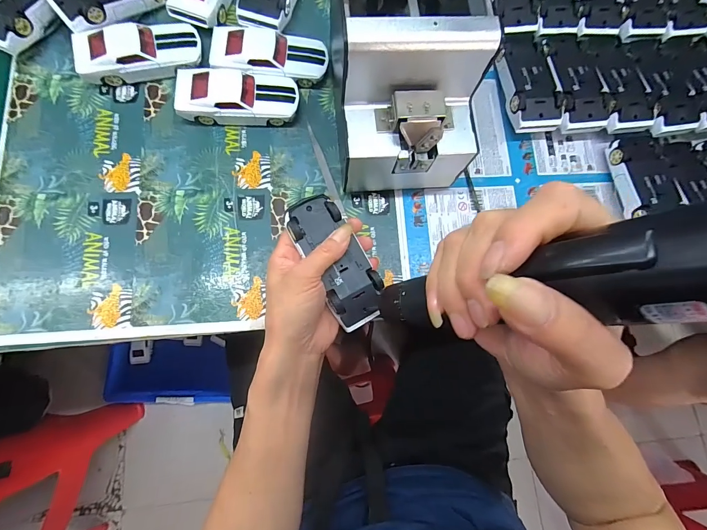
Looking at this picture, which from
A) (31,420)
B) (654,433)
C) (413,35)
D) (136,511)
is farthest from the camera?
(654,433)

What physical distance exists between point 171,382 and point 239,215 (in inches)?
35.23

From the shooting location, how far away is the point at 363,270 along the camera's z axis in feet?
0.996

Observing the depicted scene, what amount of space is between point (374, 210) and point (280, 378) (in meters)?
0.204

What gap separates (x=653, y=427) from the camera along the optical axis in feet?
3.493

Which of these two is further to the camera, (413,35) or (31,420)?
(31,420)

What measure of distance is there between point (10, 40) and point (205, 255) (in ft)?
0.980

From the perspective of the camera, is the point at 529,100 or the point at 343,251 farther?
the point at 529,100

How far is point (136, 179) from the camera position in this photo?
1.176ft

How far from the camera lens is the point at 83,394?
2.912ft

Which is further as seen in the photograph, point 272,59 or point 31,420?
point 31,420

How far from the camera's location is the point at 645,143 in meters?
0.378

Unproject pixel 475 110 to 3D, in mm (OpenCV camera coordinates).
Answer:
(150, -189, 403)

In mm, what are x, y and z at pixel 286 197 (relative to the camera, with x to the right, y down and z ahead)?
(-75, -76, 369)

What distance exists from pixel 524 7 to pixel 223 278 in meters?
0.476

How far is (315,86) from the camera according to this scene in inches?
15.54

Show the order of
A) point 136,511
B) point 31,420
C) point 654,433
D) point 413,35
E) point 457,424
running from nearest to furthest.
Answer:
point 413,35
point 457,424
point 31,420
point 136,511
point 654,433

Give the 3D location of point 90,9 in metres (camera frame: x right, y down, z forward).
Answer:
(-0.279, -0.271, 0.349)

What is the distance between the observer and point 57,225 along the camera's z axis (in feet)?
1.121

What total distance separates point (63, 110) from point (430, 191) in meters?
0.421

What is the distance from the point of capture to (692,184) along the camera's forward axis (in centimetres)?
36.8

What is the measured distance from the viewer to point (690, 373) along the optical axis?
0.626 m

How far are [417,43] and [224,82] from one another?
0.211 metres
